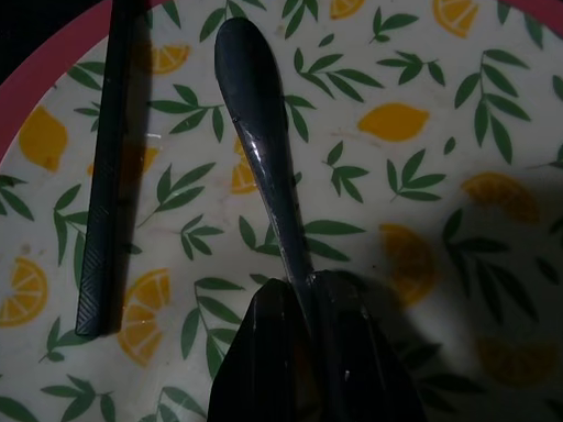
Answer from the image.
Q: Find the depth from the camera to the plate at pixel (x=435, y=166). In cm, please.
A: 12.9 cm.
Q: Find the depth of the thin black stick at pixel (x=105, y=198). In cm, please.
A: 11.7 cm.
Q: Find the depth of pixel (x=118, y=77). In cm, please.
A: 13.1 cm.
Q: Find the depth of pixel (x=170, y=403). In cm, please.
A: 10.3 cm.
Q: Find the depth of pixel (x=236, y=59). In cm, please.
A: 12.3 cm.
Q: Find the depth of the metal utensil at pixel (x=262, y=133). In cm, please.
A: 12.3 cm.
